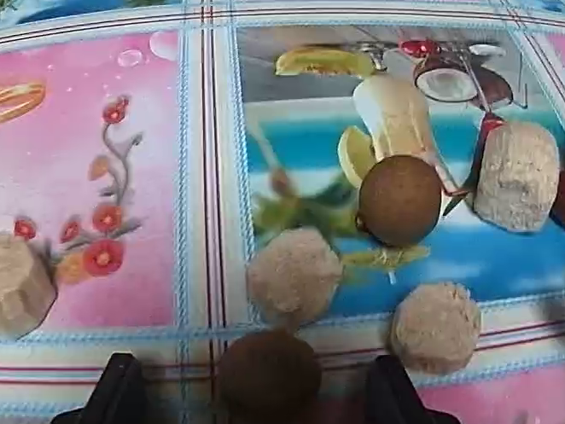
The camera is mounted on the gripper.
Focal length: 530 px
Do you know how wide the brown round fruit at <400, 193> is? 22mm.
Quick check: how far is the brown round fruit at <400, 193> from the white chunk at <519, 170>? 38mm.
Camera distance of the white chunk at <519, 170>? 134mm.
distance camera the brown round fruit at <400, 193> 130mm.
